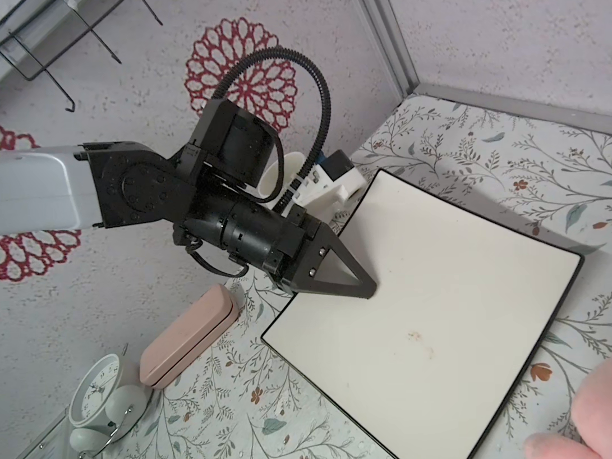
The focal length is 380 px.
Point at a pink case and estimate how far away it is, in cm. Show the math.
Pixel: (211, 315)
Edge pixels: (141, 381), (231, 296)
Size in pixels = sqrt((231 - 141)^2 + (381 - 296)^2) = 124 px
Actual size ≈ 16.9 cm
Distance = focal length * actual size / size in pixels = 380 * 16.9 / 124 = 51.8 cm
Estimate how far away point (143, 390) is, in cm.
53.7
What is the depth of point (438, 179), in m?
0.49
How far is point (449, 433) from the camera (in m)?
0.31
